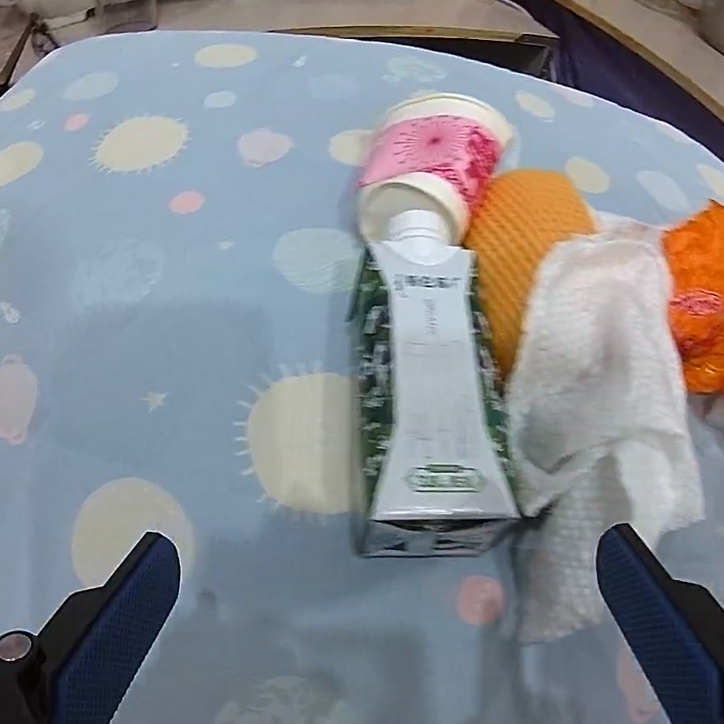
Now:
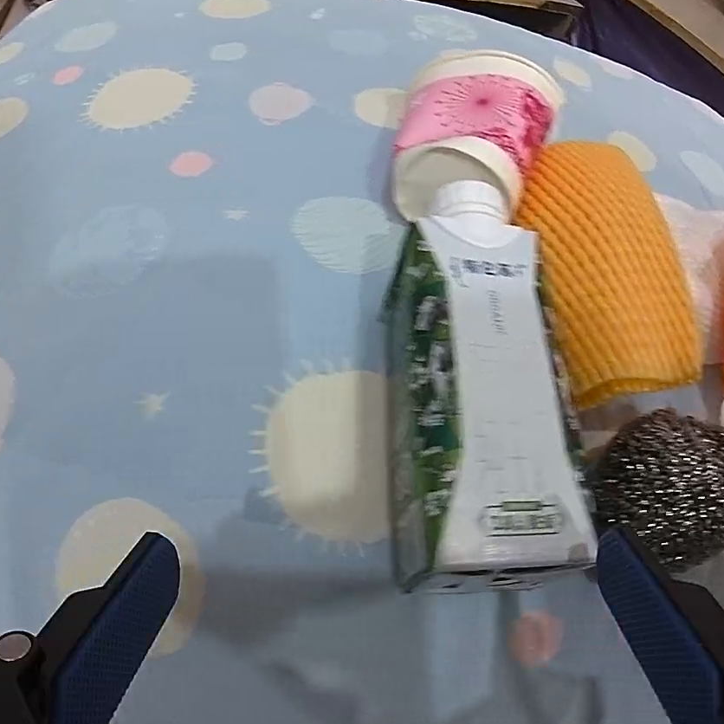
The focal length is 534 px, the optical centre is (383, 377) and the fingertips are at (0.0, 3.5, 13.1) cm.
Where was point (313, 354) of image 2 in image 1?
[288, 360]
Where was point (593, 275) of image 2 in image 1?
[526, 286]
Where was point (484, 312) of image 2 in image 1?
[420, 316]
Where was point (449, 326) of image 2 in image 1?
[390, 329]
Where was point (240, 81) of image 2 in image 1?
[229, 127]
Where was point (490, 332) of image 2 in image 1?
[424, 332]
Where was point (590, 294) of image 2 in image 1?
[522, 301]
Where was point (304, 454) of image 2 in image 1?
[280, 440]
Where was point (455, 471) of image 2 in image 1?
[390, 441]
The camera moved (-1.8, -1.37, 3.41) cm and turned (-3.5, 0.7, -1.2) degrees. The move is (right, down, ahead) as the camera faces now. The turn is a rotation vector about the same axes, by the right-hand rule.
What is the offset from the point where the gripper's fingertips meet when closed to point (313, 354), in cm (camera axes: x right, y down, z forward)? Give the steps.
Same point in image 1: (288, 360)
Lens distortion: small
Without the rotation = (288, 360) rotated by (3.5, -0.7, 1.2) degrees = (282, 325)
Parallax in x = 282 − 313 = -31 px
Pixels from centre = 282 − 383 = -101 px
Depth = (focal length × move right − pixels from centre × move ahead) / parallax = (534 × (-1.8) − (-101) × 3.41) / (-31) = (-961.2 − (-344.41)) / (-31) = -616.79 / (-31) = 19.9 cm
Right of the camera = (x − centre x) × depth / focal length = (313 − 383) × 19.9 / 534 = -2.6 cm
Down from the camera = (y − centre y) × depth / focal length = (354 − 377) × 19.9 / 534 = -0.9 cm
From the fingertips = (right, down, depth) − fingertips = (-2.6, -0.9, 19.9) − (0.0, 3.5, 13.1) = (-2.6, -4.4, 6.8) cm
If I closed now, would that point be between the fingertips? no
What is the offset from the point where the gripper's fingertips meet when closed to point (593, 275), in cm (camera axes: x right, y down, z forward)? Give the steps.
Same point in image 1: (526, 286)
Lens distortion: too large to triangulate
Depth by eye ≈ 18.3 cm
Right of the camera ≈ 7.7 cm
Down from the camera ≈ -3.7 cm
From the fingertips = (right, down, depth) − fingertips = (7.7, -3.7, 18.3) − (0.0, 3.5, 13.1) = (7.7, -7.2, 5.2) cm
If I closed now, would that point be between the fingertips? no
